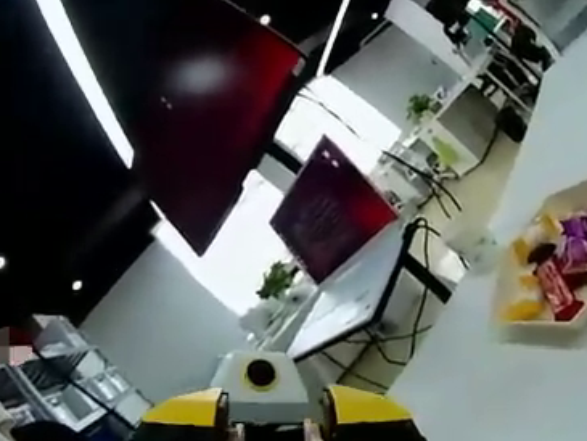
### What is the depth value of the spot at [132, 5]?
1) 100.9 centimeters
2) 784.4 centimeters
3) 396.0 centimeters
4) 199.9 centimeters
4) 199.9 centimeters

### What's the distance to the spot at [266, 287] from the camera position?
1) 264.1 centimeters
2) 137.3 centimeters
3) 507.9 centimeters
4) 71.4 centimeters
1) 264.1 centimeters

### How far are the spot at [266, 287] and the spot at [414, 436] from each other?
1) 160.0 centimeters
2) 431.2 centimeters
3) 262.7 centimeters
3) 262.7 centimeters

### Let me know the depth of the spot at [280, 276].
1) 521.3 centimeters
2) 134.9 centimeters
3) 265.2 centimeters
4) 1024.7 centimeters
3) 265.2 centimeters

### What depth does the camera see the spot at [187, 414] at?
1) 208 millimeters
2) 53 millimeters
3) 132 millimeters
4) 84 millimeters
4) 84 millimeters

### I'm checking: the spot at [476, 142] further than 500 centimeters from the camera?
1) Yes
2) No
2) No

